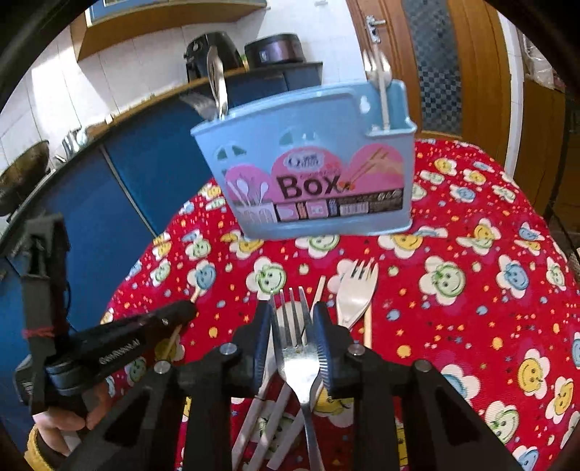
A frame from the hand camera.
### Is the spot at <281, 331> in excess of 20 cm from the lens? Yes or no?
No

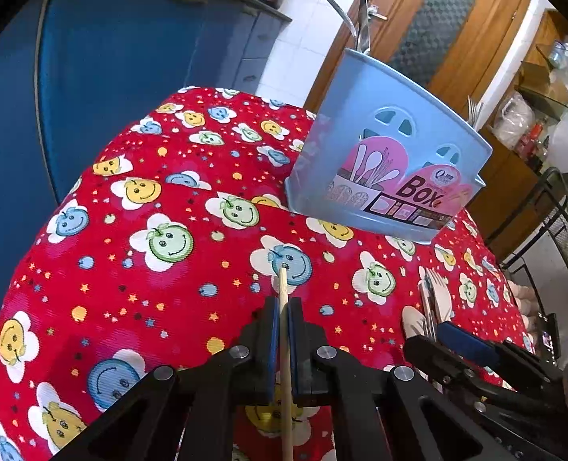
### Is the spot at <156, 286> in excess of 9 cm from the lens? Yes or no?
Yes

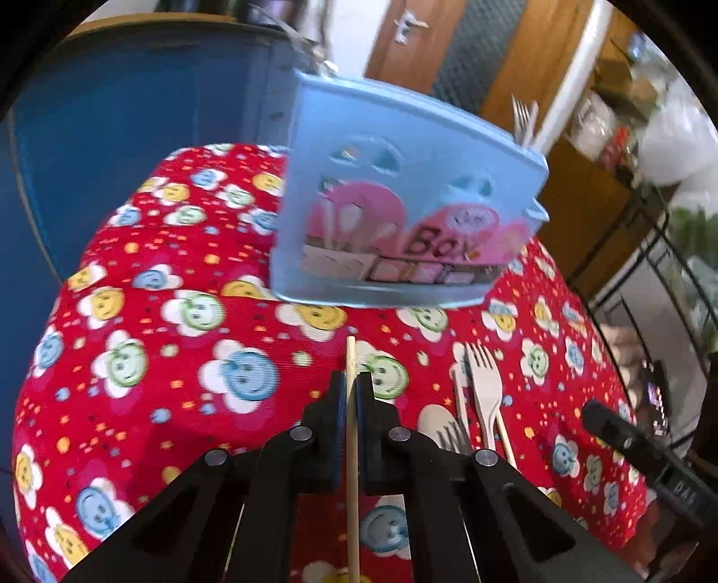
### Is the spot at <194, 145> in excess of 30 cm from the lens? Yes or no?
Yes

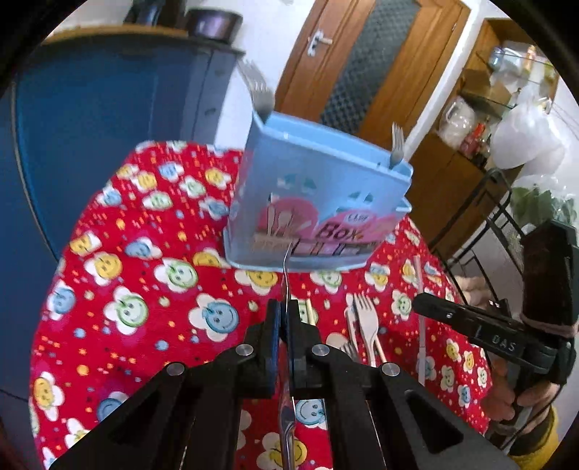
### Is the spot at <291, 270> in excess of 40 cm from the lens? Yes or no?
No

